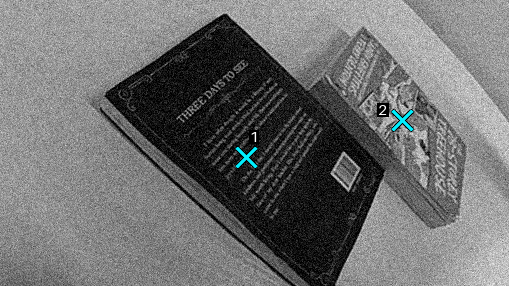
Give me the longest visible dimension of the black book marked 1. Around 21.0 cm long.
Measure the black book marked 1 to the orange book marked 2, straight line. The distance is about 18.0 cm.
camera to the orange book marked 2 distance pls I'd estimate 35.5 cm.
